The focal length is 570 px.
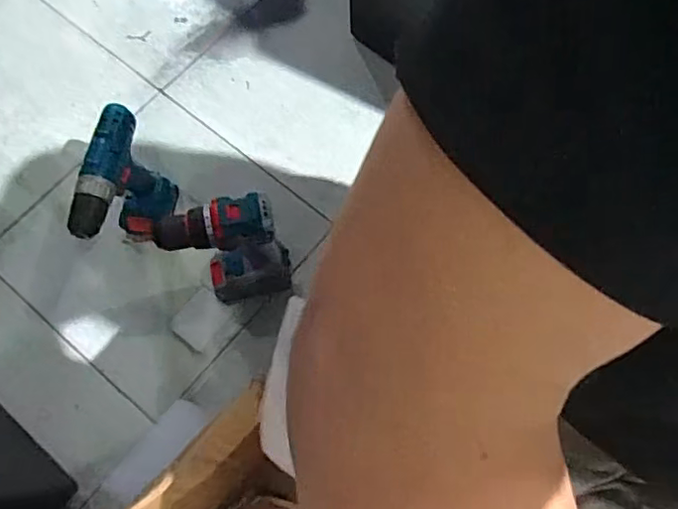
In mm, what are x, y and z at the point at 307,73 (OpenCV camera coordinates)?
(-57, -326, 1030)

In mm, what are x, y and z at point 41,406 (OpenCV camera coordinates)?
(-430, 219, 836)

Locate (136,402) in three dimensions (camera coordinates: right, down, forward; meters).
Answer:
(-0.294, 0.214, 0.834)

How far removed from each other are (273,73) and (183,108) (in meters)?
0.169

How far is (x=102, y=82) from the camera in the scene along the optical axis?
1.018 metres

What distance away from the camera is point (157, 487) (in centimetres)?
24.9

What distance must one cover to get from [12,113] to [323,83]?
54.4 centimetres

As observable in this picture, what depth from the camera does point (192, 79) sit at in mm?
1017

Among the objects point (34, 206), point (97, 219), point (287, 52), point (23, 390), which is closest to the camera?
point (97, 219)

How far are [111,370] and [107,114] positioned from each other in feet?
1.216

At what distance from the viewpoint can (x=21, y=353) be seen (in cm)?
85.9

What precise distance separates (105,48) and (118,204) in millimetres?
340

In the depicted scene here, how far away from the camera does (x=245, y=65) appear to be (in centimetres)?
102.6

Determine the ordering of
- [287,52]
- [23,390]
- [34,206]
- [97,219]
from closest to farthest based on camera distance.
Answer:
[97,219], [23,390], [34,206], [287,52]

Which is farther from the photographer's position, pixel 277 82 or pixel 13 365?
pixel 277 82

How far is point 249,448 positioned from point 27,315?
709 millimetres

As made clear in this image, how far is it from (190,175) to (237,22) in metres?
0.327

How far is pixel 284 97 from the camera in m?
1.006

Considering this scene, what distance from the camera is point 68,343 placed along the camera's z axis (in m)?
0.866

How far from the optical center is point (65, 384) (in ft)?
2.780

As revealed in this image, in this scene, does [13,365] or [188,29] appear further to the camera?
[188,29]

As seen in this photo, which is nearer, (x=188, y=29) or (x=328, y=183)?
(x=328, y=183)

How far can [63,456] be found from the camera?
82.0cm
